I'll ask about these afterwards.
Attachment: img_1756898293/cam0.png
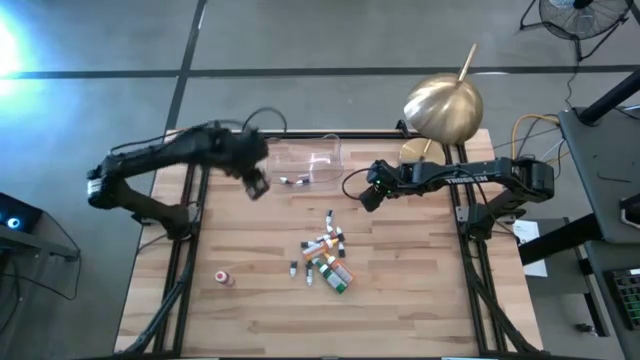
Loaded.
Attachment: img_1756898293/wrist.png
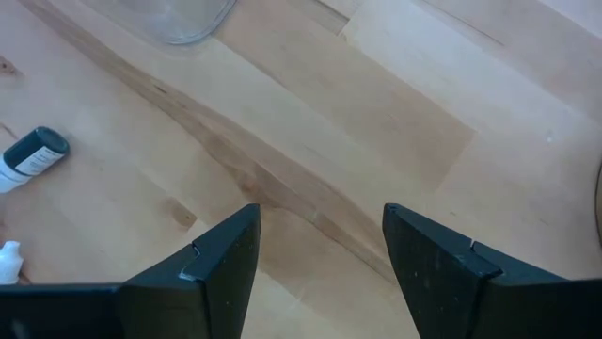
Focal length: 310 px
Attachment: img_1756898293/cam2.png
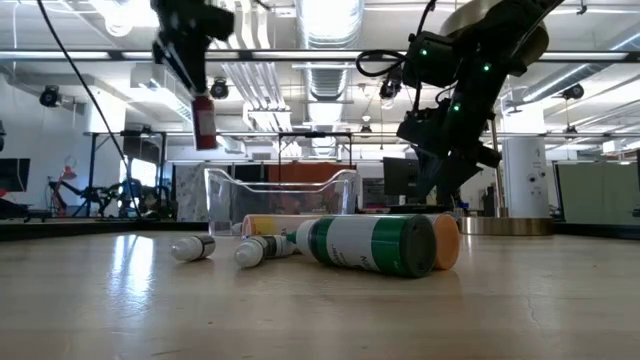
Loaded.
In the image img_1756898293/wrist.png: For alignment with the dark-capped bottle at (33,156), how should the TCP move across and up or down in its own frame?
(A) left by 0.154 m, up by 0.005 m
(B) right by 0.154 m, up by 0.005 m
A

